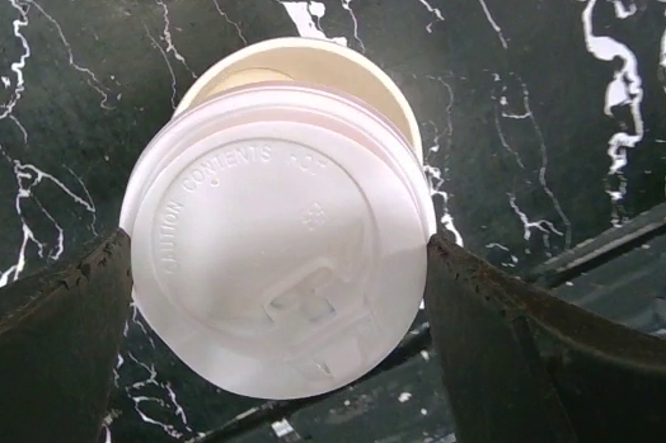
The width across the round white plastic lid works out to 3 inches.
The estimated depth of the round white plastic lid from the camera is 6 inches.
